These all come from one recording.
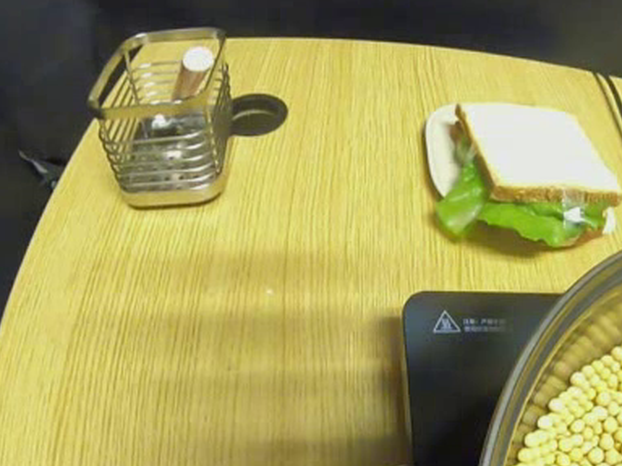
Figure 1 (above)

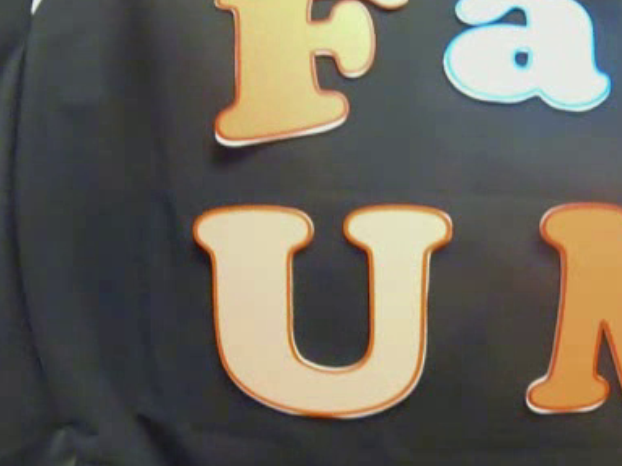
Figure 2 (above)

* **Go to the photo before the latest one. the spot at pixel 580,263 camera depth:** 261 millimeters
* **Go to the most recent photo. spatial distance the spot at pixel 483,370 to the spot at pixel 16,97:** 758 millimeters
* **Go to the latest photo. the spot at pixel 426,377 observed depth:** 530 millimeters
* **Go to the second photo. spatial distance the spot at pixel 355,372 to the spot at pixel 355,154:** 268 millimeters
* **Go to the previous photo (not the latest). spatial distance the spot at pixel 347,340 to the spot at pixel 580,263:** 142 millimeters
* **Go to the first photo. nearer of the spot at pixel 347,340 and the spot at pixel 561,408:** the spot at pixel 561,408
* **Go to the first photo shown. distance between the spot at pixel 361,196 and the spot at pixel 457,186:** 54 millimeters
